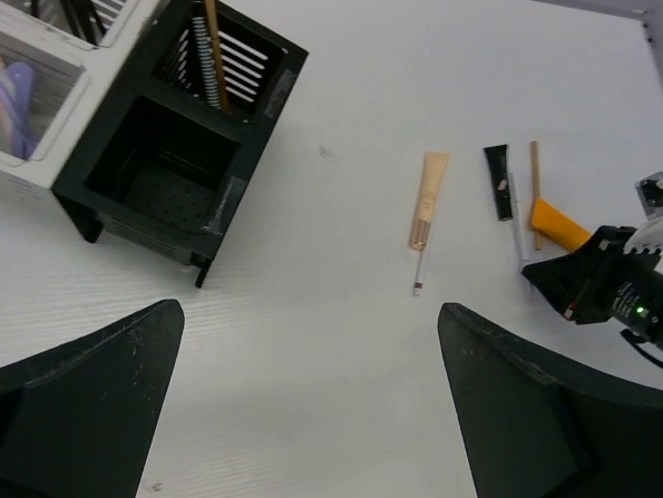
Compute the norm of the vector from the white box at pixel x=19, y=169 to pixel x=620, y=259. Answer: Around 48.2 centimeters
Camera-wise, the white box at pixel x=19, y=169 or pixel x=9, y=401, which is closer? Answer: Pixel x=9, y=401
Of the two, pixel x=631, y=223 and pixel x=15, y=90, which one is farther back? Answer: Pixel x=631, y=223
